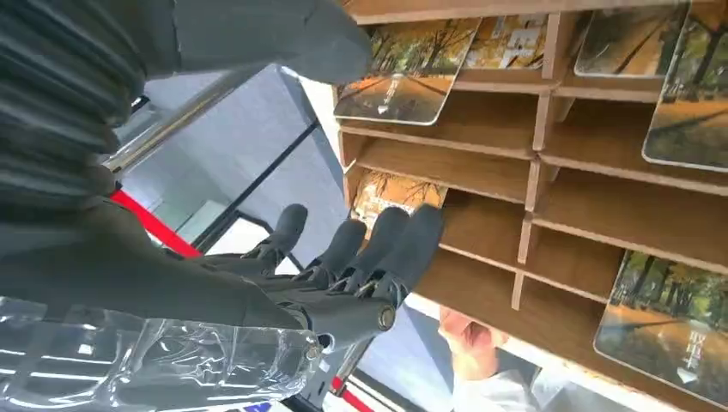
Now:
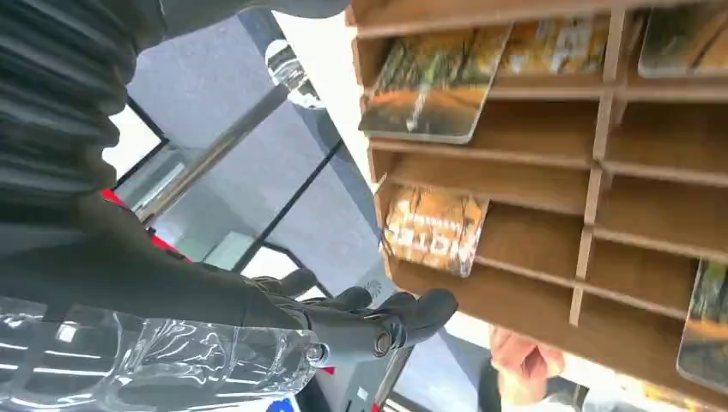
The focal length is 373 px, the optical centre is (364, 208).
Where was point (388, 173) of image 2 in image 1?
moved
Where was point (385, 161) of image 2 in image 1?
moved
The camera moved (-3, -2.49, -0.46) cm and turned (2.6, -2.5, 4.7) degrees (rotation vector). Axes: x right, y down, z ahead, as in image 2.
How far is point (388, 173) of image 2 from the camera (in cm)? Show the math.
Same point in image 1: it moved, so can't triangulate
Estimated depth ~ 19.4 cm
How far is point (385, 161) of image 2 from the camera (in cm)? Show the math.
Same point in image 1: it moved, so can't triangulate
Estimated depth ~ 19.2 cm
